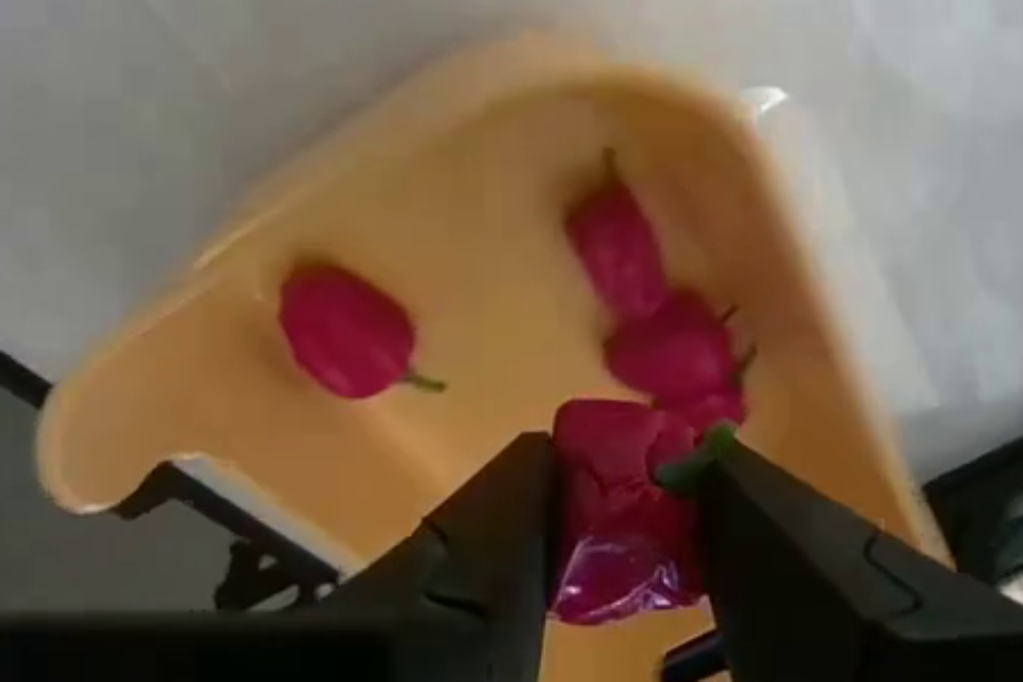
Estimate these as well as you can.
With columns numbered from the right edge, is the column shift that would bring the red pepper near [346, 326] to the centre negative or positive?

negative

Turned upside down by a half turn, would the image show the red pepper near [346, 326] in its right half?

yes

